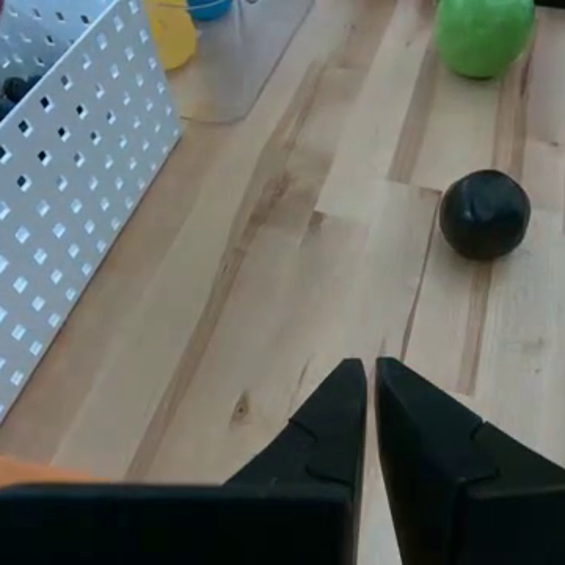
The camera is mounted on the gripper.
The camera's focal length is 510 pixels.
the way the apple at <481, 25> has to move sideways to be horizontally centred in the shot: left.
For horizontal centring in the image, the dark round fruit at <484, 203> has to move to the left.
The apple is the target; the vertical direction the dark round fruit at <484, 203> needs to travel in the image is up.
